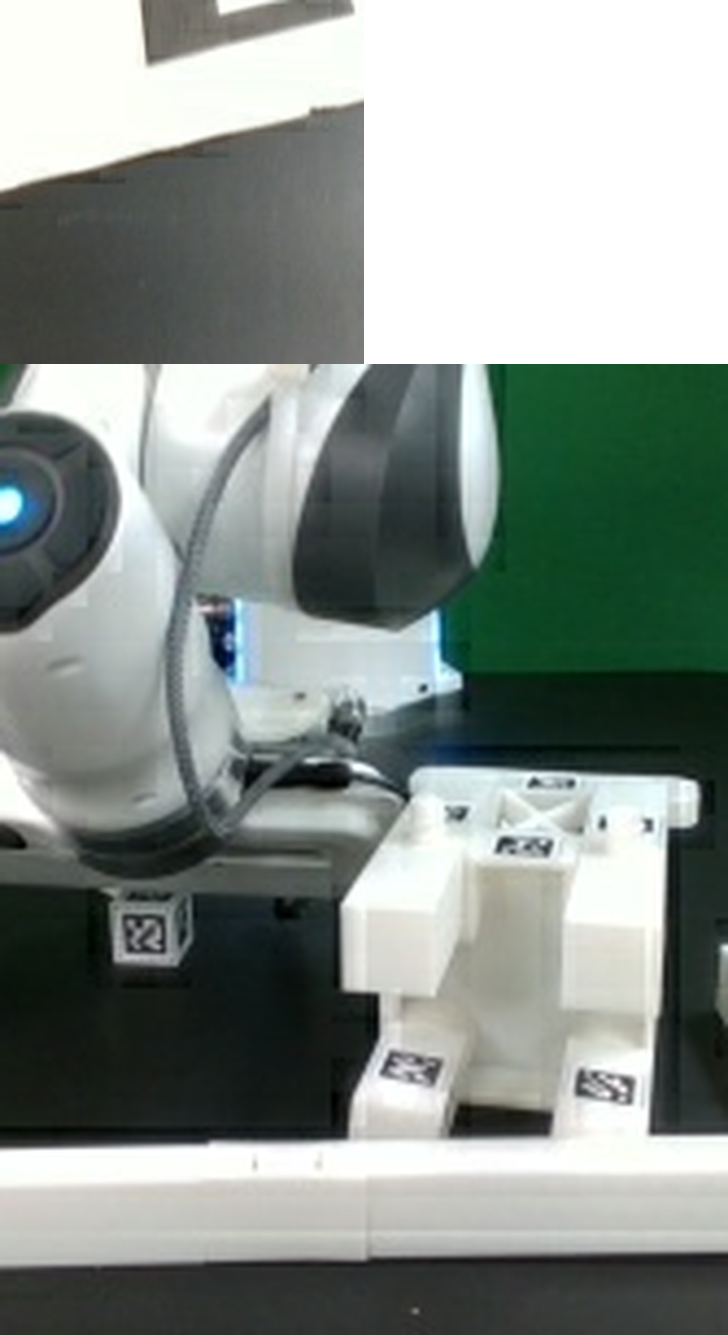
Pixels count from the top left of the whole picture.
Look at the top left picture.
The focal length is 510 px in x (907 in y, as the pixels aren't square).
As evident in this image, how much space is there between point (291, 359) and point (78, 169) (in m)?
0.05

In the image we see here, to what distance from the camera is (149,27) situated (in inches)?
4.48

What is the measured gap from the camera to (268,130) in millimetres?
110

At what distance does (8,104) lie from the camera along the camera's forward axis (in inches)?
4.19

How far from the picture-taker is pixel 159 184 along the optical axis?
4.12 inches

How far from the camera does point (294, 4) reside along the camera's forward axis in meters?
0.12

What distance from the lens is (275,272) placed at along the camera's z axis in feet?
0.34

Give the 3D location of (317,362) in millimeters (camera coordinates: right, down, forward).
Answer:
(25, 19, 98)

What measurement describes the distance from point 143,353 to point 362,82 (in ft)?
0.19

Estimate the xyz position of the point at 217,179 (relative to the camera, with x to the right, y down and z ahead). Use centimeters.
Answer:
(0.7, 0.0, 10.6)

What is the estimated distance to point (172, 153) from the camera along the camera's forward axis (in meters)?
0.11

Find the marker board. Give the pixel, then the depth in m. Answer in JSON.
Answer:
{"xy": [56, 50], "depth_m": 0.111}

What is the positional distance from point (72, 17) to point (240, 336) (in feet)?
0.18

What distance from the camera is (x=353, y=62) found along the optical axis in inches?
4.53
